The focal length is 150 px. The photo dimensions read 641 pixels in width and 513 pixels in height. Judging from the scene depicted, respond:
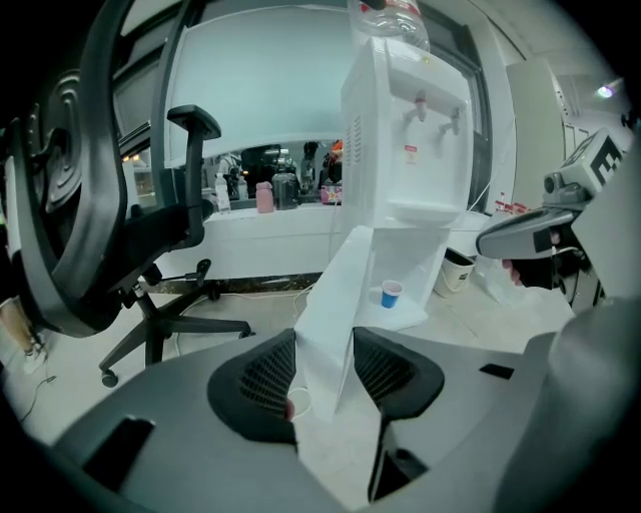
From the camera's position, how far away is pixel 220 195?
664mm

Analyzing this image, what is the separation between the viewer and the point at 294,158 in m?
0.857

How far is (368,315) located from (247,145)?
1.051m

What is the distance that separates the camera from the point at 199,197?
293 mm

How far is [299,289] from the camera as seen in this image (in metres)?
0.728

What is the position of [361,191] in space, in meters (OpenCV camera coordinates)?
(0.097, -0.156, 0.343)

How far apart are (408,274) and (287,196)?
2.049 feet

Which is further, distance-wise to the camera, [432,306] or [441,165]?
[432,306]

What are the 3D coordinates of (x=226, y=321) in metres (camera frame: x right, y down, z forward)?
(-0.295, 0.204, 0.407)

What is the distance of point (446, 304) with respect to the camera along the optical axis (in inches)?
22.42

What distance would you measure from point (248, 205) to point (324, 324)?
35.13 inches

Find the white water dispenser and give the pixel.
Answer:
[407,149]

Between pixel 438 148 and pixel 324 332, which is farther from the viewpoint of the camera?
pixel 438 148

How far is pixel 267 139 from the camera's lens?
28.13 inches

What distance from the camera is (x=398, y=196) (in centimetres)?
29.9

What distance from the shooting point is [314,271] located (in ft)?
2.301

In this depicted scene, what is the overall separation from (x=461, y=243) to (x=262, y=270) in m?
1.170

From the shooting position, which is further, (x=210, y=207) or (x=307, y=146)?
(x=307, y=146)
